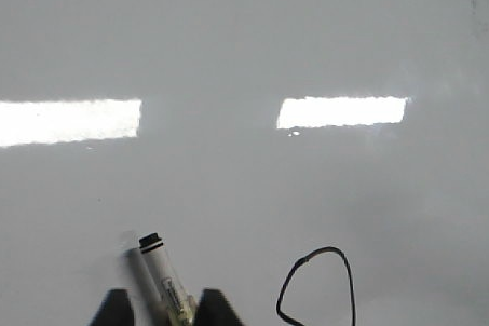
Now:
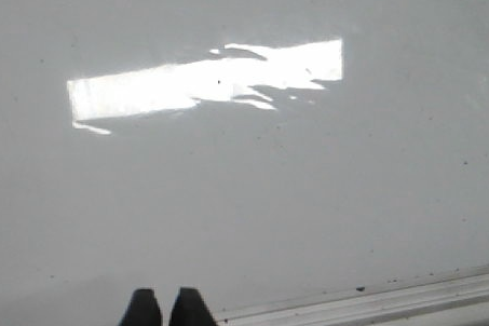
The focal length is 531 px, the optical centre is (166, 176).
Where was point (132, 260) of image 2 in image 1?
out of view
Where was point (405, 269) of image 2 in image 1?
out of view
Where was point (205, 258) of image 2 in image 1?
out of view
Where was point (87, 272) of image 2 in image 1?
out of view
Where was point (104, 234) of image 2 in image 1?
out of view
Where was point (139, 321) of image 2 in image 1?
on the gripper
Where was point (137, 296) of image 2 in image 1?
on the gripper
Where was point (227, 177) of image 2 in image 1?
out of view
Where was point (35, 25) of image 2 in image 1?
out of view
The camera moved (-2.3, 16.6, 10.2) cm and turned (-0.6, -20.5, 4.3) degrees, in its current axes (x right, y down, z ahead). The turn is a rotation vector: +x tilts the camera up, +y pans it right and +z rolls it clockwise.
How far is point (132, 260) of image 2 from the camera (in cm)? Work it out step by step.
In image 1: out of view, so can't triangulate
Estimated depth ≈ 15.5 cm
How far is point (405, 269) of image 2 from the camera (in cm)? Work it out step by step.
In image 1: out of view, so can't triangulate
Estimated depth ≈ 16.7 cm
